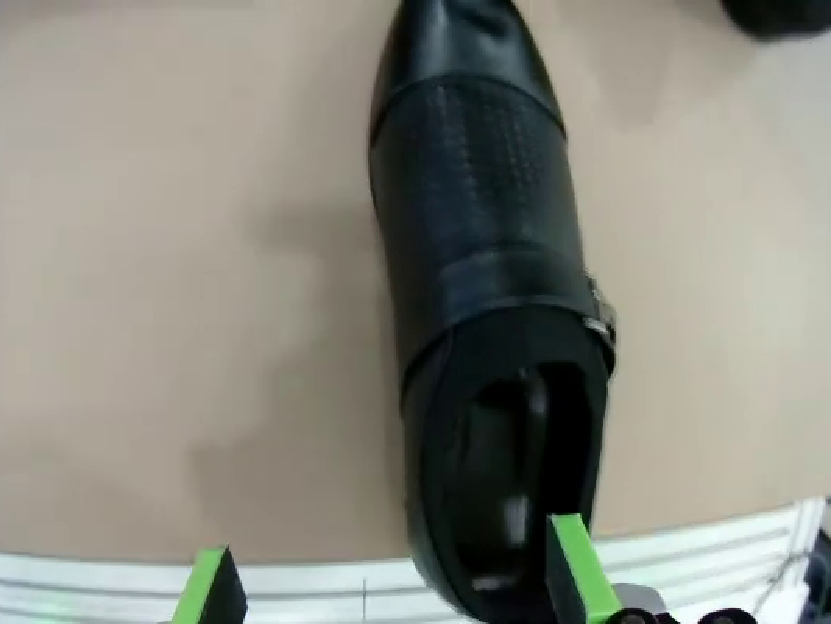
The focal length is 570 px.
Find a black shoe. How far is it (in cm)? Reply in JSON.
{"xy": [505, 331], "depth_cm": 16.2}
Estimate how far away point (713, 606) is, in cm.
49.7
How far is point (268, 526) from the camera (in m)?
0.26
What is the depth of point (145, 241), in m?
0.22
